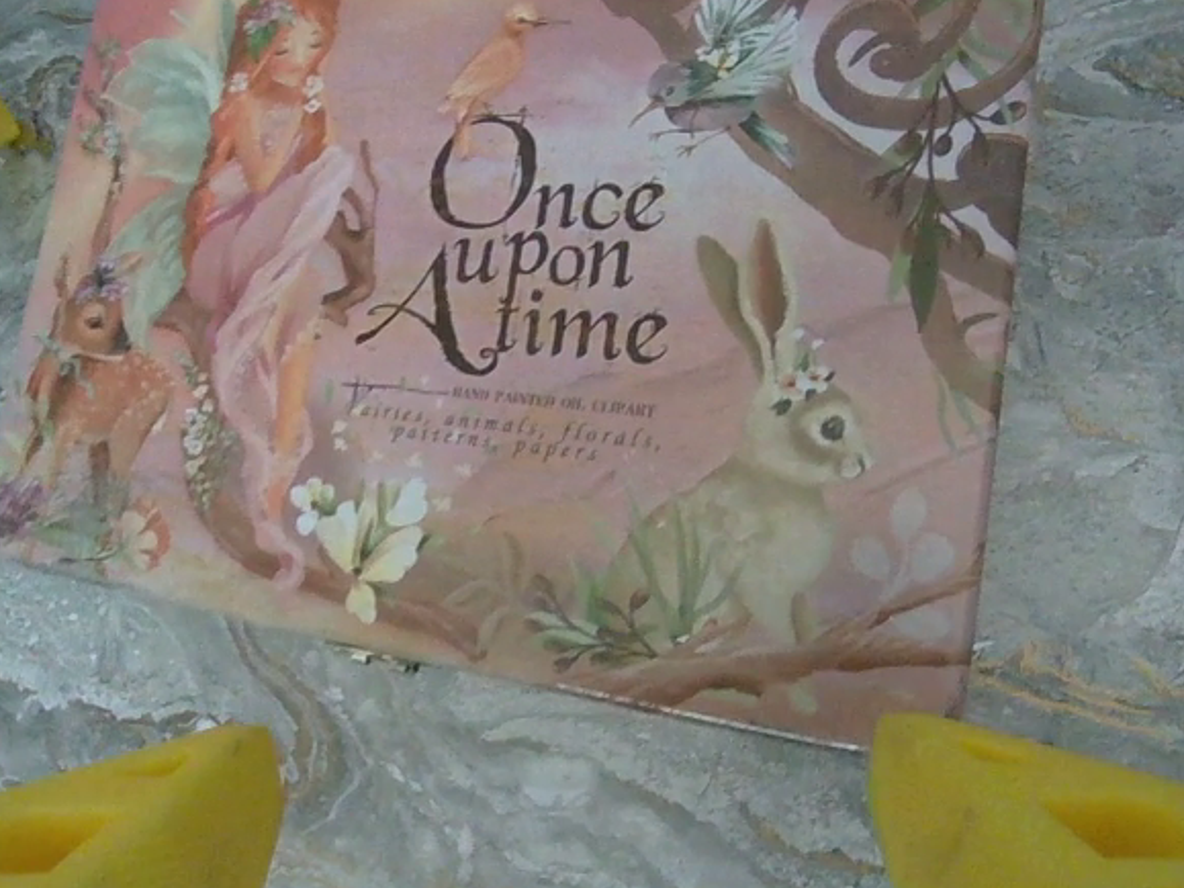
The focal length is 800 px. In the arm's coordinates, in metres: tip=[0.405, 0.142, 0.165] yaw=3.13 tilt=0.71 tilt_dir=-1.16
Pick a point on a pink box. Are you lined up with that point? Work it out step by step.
Pink box: pixel (524, 334)
Where the gripper would land, going straight down: (682, 701)
Error right in the picture: about -0.031 m
Error up in the picture: about 0.076 m
Picture right, in the arm's axes = (cos(yaw), sin(yaw)) = (cos(3.13), sin(3.13)) = (-1.000, 0.012)
Picture up, in the arm's axes = (-sin(yaw), cos(yaw)) = (-0.012, -1.000)
Move = error right * picture right + error up * picture up = -0.031 * (-1.000, 0.012) + 0.076 * (-0.012, -1.000) = (0.030, -0.076) m
Goal = tip + move = (0.405, 0.142) + (0.030, -0.076) = (0.435, 0.066) m
Length of the move = sqrt(0.030^2 + (-0.076)^2) = 0.082 m
Lined up (within 0.02 m)? 0.082 >= 0.02, so no
